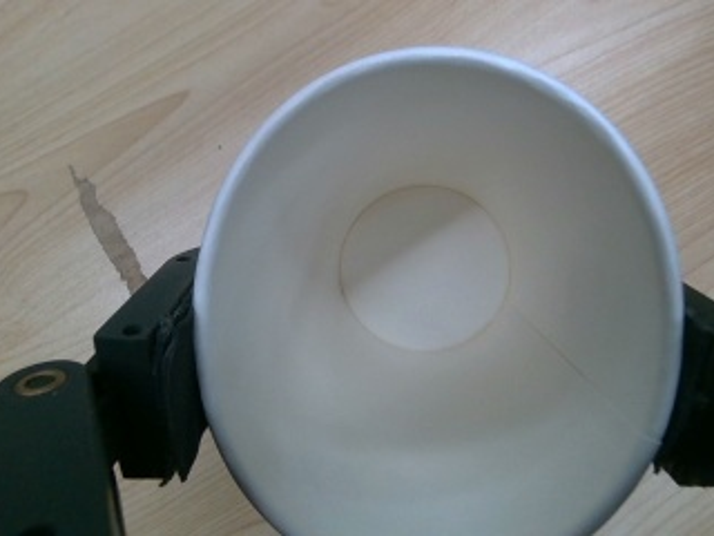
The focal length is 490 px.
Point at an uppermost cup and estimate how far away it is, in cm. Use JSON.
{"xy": [440, 280], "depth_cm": 13.0}
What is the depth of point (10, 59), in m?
0.188
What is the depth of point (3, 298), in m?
0.179
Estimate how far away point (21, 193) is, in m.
0.183
